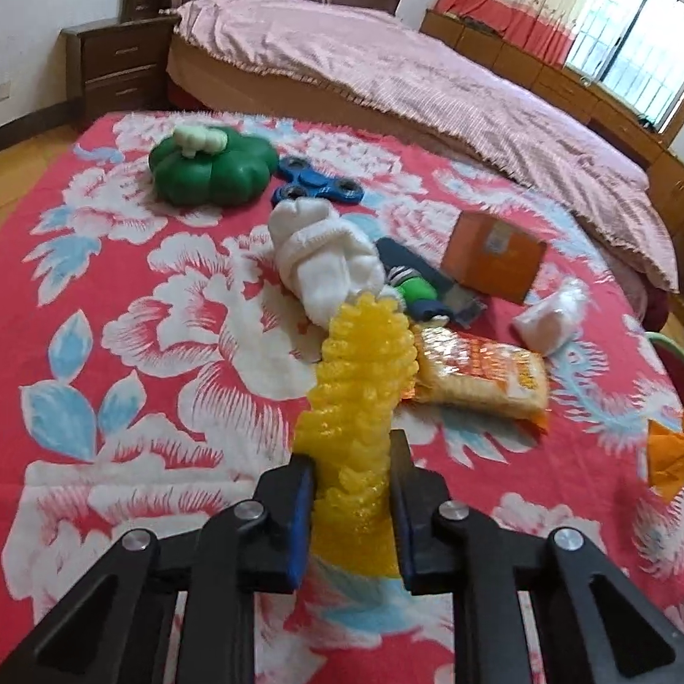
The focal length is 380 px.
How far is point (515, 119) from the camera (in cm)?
100.2
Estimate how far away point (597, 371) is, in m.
0.24
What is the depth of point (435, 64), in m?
1.30
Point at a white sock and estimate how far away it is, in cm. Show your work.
Location: (328, 262)
Edge pixels: (279, 276), (366, 235)
Span in pixels = √((366 - 279)² + (276 - 235)²) = 96 px
Real span ≈ 4.8 cm
Distance = focal length · real span / span in pixels = 380 · 4.8 / 96 = 19.0 cm
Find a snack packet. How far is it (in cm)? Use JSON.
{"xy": [478, 376], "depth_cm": 17.4}
